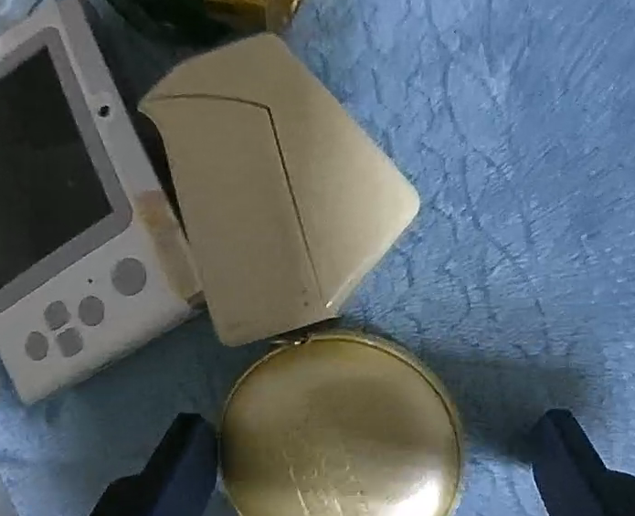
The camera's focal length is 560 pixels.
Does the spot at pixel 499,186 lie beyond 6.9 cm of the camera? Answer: Yep
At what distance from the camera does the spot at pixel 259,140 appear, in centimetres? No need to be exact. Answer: 10 cm
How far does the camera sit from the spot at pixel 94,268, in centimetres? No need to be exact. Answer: 11 cm
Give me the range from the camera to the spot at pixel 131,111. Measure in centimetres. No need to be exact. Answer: 12 cm
